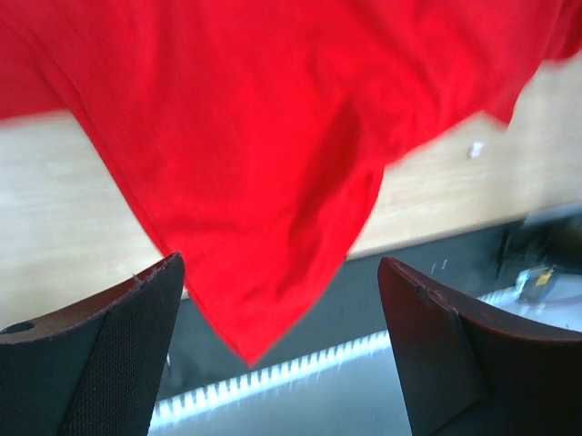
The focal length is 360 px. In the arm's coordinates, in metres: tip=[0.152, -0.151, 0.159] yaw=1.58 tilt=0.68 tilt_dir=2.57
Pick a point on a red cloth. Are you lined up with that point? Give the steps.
Red cloth: pixel (245, 122)
Going straight down, the gripper lands at: (208, 188)
Offset right in the picture ~ 0.031 m
Offset up in the picture ~ 0.049 m
Picture right, in the arm's axes = (cos(yaw), sin(yaw)) = (cos(1.58), sin(1.58)) = (-0.009, 1.000)
Picture up, in the arm's axes = (-sin(yaw), cos(yaw)) = (-1.000, -0.009)
Move = offset right * picture right + offset up * picture up = 0.031 * (-0.009, 1.000) + 0.049 * (-1.000, -0.009) = (-0.049, 0.031) m
New position = tip + move = (0.152, -0.151) + (-0.049, 0.031) = (0.103, -0.120) m
Distance to move = sqrt((-0.049)**2 + 0.031**2) = 0.058 m
Lined up (within 0.02 m)? 0.058 >= 0.02, so no
